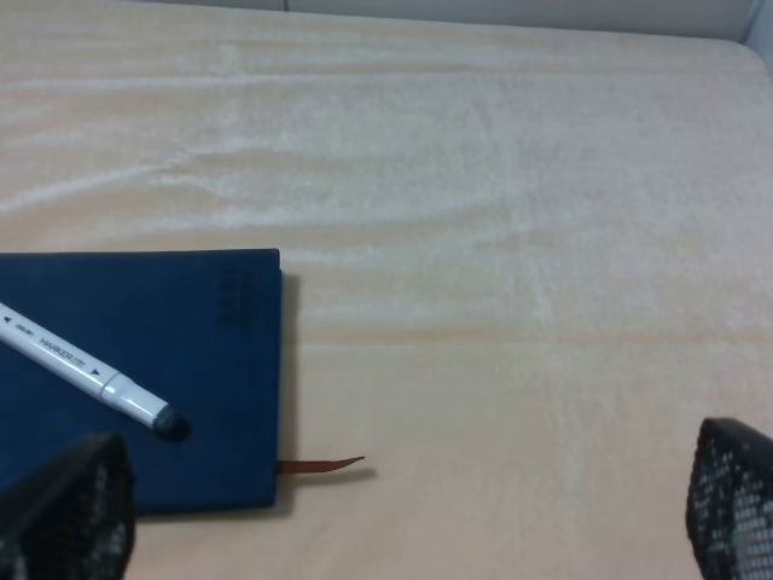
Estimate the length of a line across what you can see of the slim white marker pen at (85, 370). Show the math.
Actual span ≈ 1.6 cm
Opposite edges: (76, 386), (93, 358)
Apparent span = √((93 - 76)² + (386 - 358)²) = 33 px
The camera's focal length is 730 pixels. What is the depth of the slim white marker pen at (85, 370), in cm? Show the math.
Distance from the camera = focal length × actual span / apparent span = 730 × 1.6 / 33 = 35.4 cm
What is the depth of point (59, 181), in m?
0.493
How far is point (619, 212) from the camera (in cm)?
50.7
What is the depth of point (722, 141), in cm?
56.1
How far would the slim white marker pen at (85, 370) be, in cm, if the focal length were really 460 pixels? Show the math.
Distance from the camera = focal length × actual span / apparent span = 460 × 1.6 / 33 = 22.3 cm
